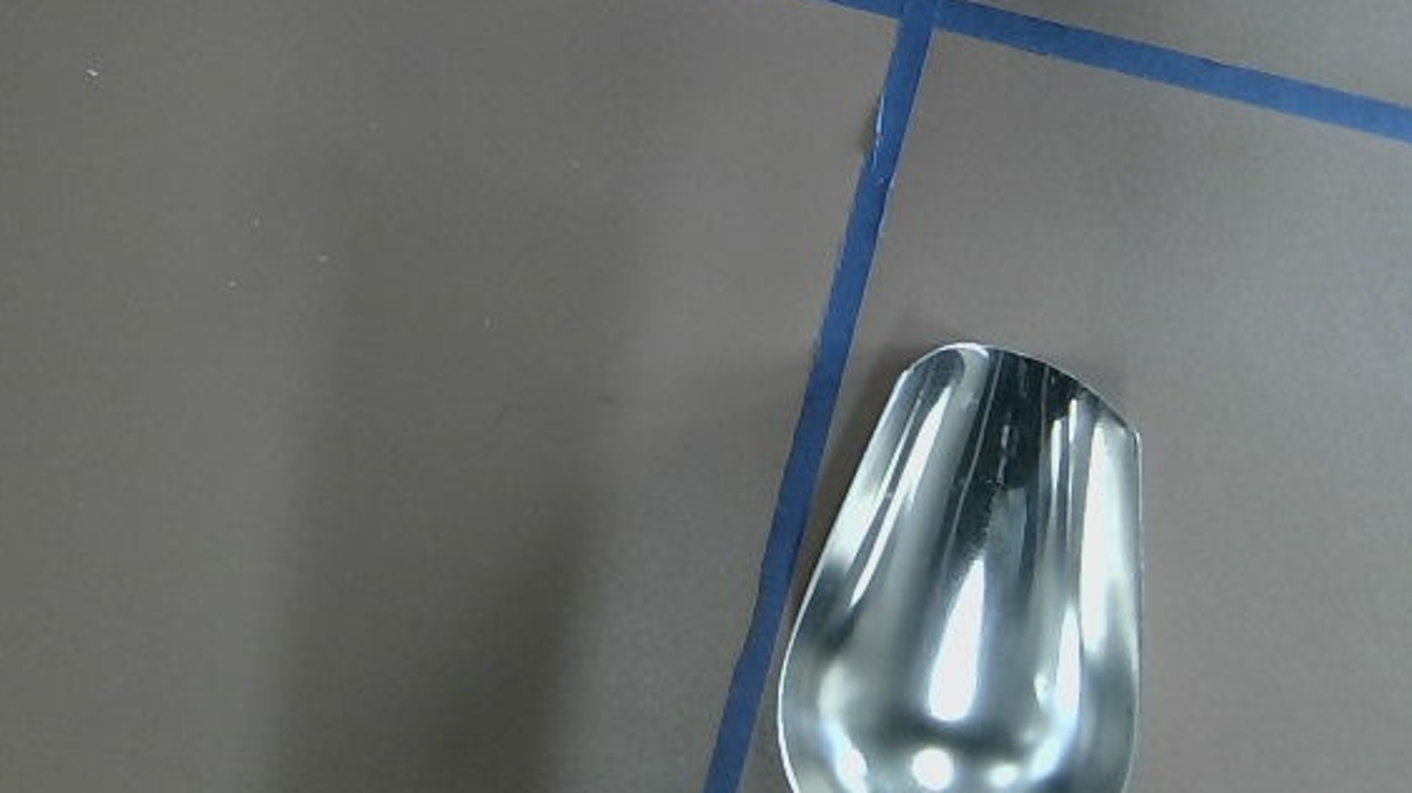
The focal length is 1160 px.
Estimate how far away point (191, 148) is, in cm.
35.5
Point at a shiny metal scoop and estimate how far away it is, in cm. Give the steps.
Location: (960, 689)
Endpoints: (806, 597), (1137, 603)
Apparent size = √((1137 - 806)² + (603 - 597)²) = 331 px
Real size ≈ 9.3 cm
Depth = focal length × real size / apparent size = 1160 × 9.3 / 331 = 32.6 cm
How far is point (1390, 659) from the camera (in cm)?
34.8
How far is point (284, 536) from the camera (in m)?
0.356
